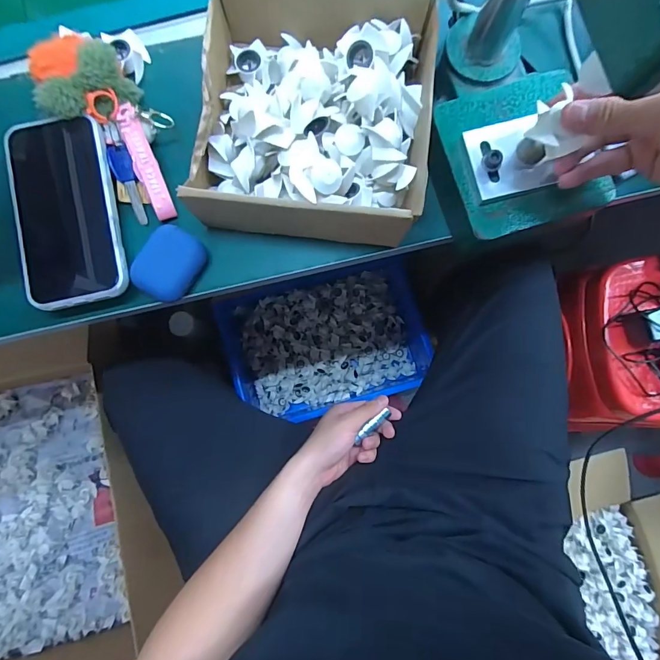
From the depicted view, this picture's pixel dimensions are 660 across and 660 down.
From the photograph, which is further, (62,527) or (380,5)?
(62,527)

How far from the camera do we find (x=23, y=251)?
1.113 ft

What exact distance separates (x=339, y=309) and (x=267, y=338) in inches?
7.94

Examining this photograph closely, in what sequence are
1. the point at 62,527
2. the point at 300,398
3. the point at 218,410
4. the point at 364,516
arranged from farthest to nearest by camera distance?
the point at 300,398 > the point at 62,527 > the point at 218,410 > the point at 364,516

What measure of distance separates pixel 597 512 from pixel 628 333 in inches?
20.78

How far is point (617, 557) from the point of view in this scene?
908 mm

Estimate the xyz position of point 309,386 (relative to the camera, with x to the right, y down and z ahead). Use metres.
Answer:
(-0.051, 0.146, 1.015)

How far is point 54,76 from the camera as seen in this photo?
0.329 m

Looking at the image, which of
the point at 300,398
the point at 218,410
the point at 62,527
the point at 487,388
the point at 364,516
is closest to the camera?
the point at 364,516

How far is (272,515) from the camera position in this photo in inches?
17.05

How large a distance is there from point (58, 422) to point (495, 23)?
0.949 metres

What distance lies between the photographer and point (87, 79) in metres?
0.333

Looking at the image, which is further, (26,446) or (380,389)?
(380,389)

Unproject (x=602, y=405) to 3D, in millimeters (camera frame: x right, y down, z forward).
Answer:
(453, 126, 655)

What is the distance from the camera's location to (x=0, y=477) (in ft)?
2.574

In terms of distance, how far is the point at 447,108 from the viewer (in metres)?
0.342

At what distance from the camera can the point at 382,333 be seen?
104.9 cm

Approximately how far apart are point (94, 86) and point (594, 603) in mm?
1326

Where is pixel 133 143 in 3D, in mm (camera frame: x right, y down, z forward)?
(-173, -164, 348)

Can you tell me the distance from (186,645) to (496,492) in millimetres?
352

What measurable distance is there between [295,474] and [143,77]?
1.450 feet

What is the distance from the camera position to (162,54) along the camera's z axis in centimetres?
39.4

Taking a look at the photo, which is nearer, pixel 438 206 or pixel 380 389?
pixel 438 206
